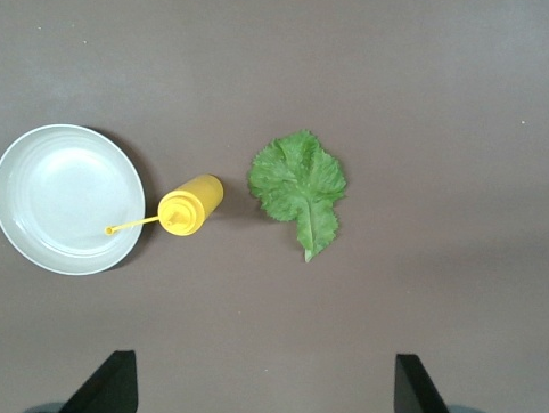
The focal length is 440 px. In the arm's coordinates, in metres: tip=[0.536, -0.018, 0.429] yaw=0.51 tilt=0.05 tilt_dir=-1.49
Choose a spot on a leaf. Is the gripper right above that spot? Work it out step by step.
Leaf: at (297, 179)
Where the gripper would land: (293, 200)
Error right in the image ≈ 0.007 m
Error up in the image ≈ 0.026 m
Image right, in the arm's axes = (cos(yaw), sin(yaw)) = (cos(0.51), sin(0.51)) = (0.873, 0.488)
Image up, in the arm's axes = (-sin(yaw), cos(yaw)) = (-0.488, 0.873)
Move = error right × image right + error up × image up = 0.007 × (0.873, 0.488) + 0.026 × (-0.488, 0.873) = (-0.007, 0.026) m
New position = tip + move = (0.536, -0.018) + (-0.007, 0.026) = (0.529, 0.008) m
Length of the move = √((-0.007)² + 0.026²) = 0.027 m
Lined up (within 0.02 m)? 0.027 ≥ 0.02, so no
